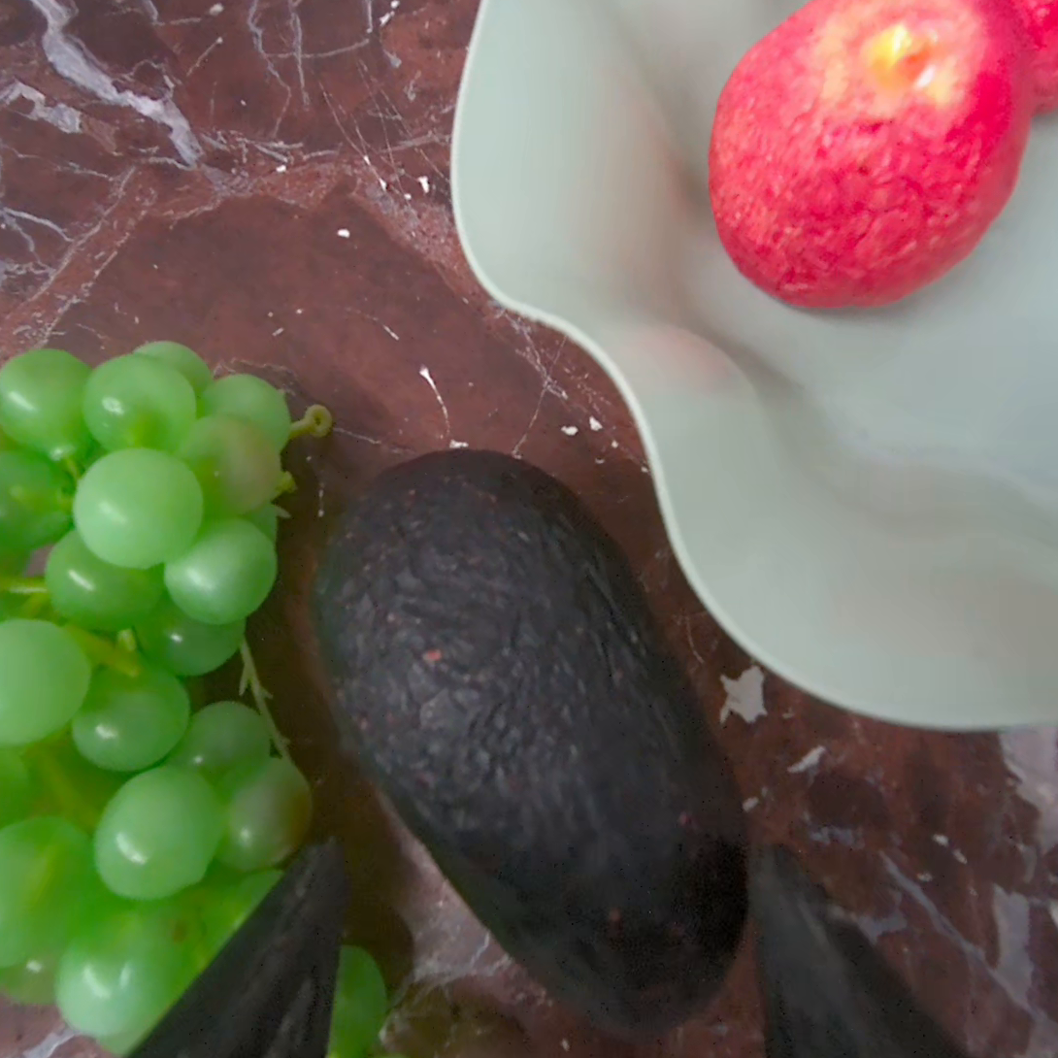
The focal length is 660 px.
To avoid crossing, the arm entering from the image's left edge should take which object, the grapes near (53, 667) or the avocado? the grapes
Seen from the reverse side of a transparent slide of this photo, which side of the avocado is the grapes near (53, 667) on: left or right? right
